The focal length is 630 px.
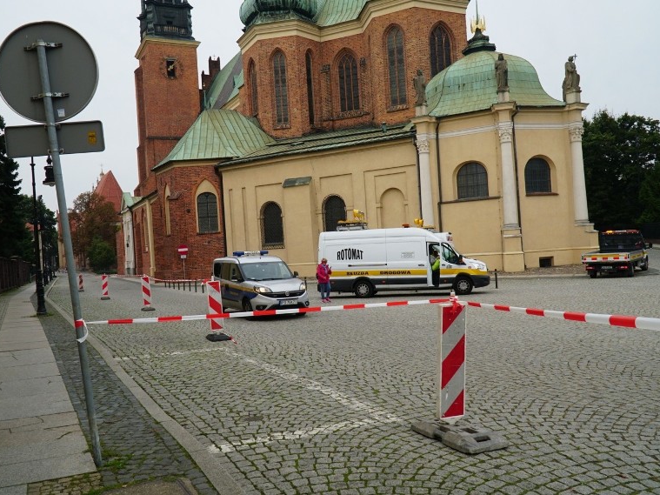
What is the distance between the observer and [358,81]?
4164cm

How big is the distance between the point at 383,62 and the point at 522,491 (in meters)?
36.9

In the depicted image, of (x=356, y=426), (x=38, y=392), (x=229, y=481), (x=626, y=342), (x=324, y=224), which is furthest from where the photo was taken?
(x=324, y=224)

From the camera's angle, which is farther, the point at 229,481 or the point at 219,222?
the point at 219,222

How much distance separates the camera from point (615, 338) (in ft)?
33.0

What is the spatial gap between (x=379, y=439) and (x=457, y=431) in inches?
26.0

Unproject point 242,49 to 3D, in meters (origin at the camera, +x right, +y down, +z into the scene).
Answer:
(-6.24, -14.07, 44.32)

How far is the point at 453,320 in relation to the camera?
551 centimetres

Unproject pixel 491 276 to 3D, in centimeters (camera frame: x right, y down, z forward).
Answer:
(749, 133, 2902)

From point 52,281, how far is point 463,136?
56.1m

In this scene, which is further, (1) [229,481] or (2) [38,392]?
(2) [38,392]

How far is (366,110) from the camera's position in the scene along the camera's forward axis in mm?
40961

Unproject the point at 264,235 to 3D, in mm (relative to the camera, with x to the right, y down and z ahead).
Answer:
(-4071, -760, 38964)

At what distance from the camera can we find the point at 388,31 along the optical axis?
38.6 metres

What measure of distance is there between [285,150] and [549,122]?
1535 centimetres

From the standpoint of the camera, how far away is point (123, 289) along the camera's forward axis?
37358 millimetres

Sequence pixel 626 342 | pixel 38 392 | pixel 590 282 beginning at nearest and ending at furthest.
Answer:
pixel 38 392 < pixel 626 342 < pixel 590 282

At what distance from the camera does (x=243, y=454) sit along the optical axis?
16.7 feet

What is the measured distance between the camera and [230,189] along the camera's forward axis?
1579 inches

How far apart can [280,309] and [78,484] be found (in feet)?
37.0

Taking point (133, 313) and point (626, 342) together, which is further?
point (133, 313)

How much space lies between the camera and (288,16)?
41.4m

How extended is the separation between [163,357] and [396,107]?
31.1 m
